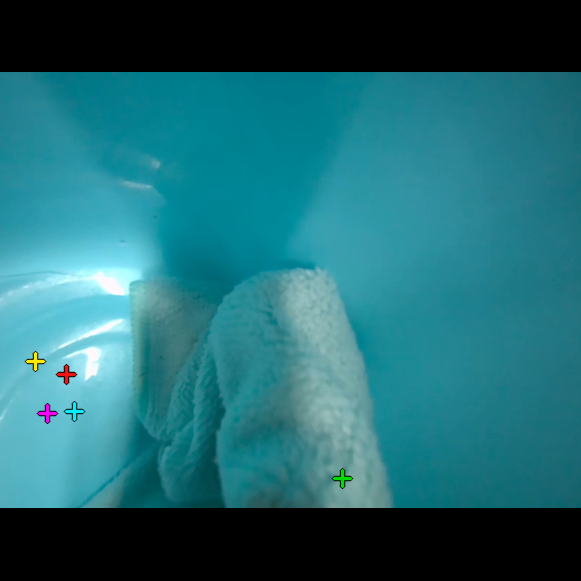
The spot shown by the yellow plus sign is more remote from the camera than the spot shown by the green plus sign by 30 millimeters.
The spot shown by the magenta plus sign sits 100 millimeters from the camera.
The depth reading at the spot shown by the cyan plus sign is 106 millimeters.
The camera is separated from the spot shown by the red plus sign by 104 millimeters.
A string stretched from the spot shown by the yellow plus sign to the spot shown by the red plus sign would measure 12 millimeters.
